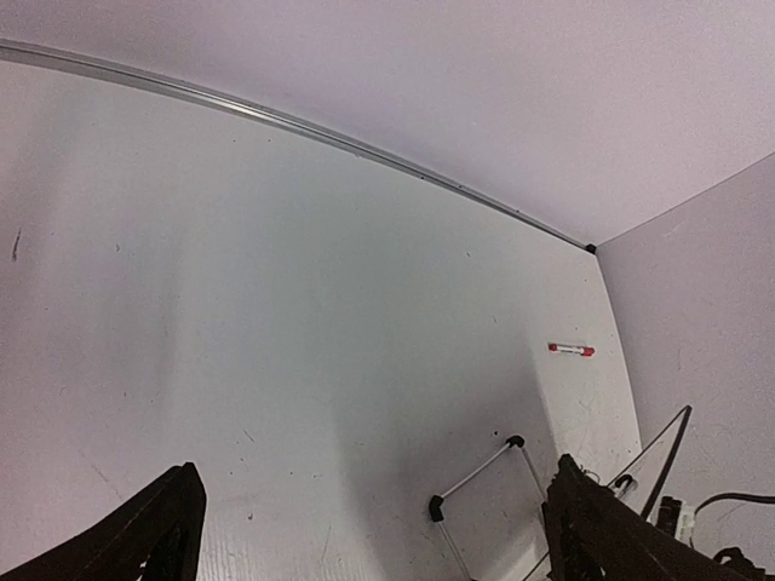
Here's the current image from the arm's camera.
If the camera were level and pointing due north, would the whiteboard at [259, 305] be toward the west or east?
west
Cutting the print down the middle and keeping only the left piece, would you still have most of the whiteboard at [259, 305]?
yes
